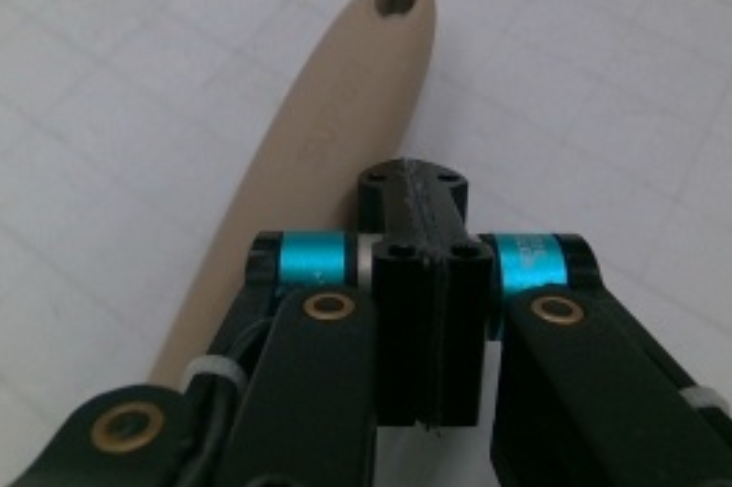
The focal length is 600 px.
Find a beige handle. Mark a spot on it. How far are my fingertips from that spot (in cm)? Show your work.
Where the fingertips would meet: pixel (400, 223), depth ≈ 11.4 cm
Beige handle: pixel (334, 133), depth ≈ 9.7 cm
Ahead = object depth - fingertip depth = 9.7 - 11.4 = -1.7 cm
Right of the fingertips ≈ -1.2 cm
Down from the fingertips ≈ -1.6 cm
Distance = √(ahead² + right² + down²) = √((-1.7)² + (-1.2)² + (-1.6)²) = 2.6 cm
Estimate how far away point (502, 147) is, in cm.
12.5
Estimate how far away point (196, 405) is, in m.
0.056
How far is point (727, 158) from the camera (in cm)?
12.4
